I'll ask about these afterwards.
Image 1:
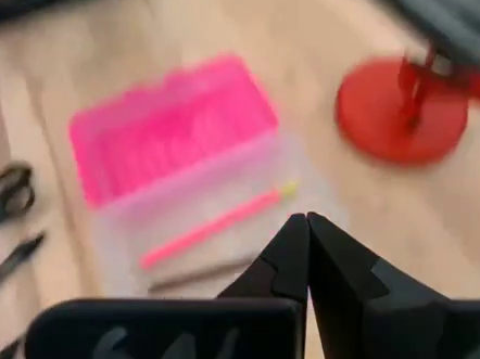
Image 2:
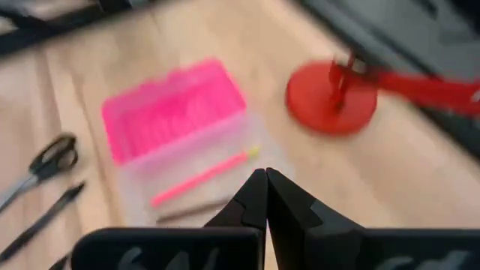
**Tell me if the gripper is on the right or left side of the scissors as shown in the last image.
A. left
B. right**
B. right

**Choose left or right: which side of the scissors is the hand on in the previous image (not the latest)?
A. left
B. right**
B. right

